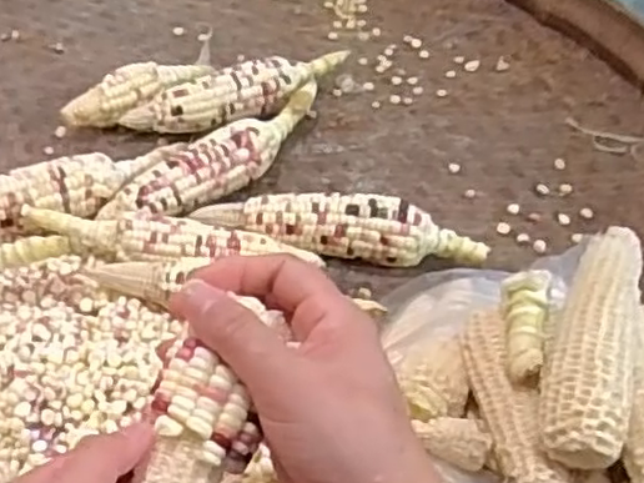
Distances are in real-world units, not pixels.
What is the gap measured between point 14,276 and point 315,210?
0.766ft

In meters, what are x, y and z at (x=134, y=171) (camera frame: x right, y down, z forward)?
(-0.154, -0.057, 0.651)

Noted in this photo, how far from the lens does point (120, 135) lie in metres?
0.733

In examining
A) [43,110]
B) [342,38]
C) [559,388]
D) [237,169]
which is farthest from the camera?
[342,38]

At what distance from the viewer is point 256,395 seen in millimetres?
298

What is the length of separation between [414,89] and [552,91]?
13.4 centimetres

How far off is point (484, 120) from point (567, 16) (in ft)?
0.483

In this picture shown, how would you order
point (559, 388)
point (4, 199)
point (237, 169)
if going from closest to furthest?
point (559, 388), point (4, 199), point (237, 169)

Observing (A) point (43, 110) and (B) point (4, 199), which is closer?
(B) point (4, 199)

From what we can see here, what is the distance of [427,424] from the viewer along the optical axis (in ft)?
1.352

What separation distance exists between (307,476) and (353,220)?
0.346 metres

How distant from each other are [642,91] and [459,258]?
0.970ft

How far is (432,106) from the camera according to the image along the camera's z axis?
0.837m

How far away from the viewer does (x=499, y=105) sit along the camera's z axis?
0.845 meters

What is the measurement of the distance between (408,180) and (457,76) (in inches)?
7.42

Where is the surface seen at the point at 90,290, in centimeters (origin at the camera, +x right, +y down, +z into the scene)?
(-16.9, 3.5, 57.1)

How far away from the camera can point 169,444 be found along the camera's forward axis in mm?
308

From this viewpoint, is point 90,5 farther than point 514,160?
Yes

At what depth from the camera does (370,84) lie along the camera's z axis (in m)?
0.842

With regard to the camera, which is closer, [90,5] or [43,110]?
[43,110]

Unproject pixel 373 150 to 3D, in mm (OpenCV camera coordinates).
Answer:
(45, -82, 767)

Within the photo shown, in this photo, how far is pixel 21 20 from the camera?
88.2 cm

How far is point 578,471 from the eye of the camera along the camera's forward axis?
15.54 inches
